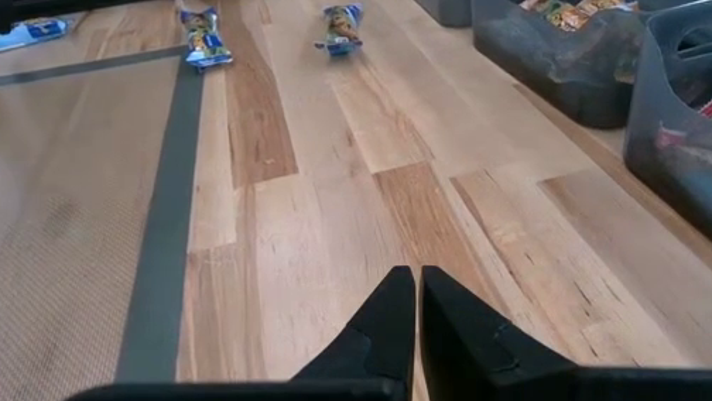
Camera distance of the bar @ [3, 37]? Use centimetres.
53.3 centimetres or so.
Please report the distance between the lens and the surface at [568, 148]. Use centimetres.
It's roughly 29.4 centimetres from the lens.
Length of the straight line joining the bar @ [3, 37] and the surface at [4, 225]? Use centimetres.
About 36.0 centimetres, straight-line.
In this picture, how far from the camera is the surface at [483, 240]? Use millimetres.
I'd say 243 millimetres.
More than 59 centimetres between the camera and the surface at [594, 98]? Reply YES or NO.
NO.
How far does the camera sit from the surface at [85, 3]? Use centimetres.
Depth: 62.2 centimetres.
